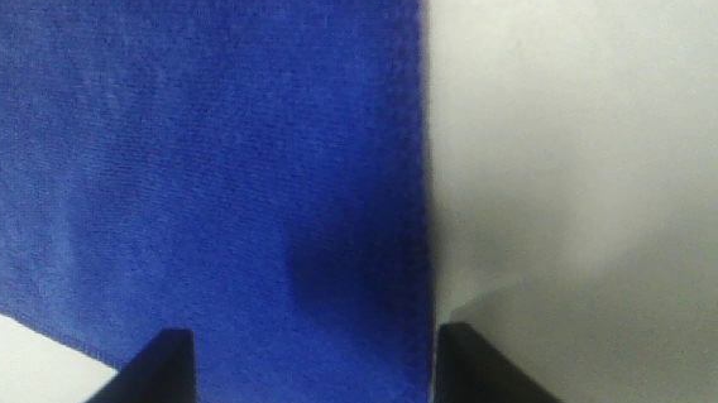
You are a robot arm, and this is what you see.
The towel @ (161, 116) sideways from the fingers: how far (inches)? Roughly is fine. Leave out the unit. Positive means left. 1
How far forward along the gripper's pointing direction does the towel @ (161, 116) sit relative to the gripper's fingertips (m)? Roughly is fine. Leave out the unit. 0.02
